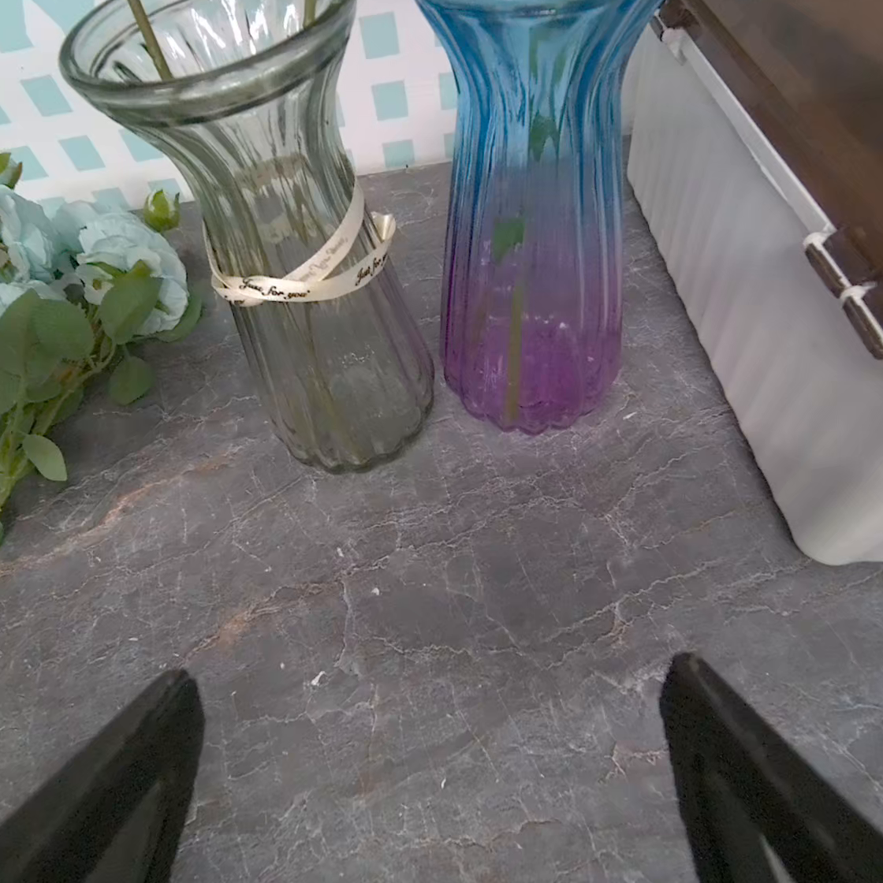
the blue vase at (536, 19) left-right relation to gripper: Right.
claw tip to the cream ribbon at (304, 285) distance: 0.17 m.
Image vertical correction to aim the fingers at the blue vase at (536, 19): Up.
remaining stroke from fingertips to the blue vase at (536, 19): 0.13 m.
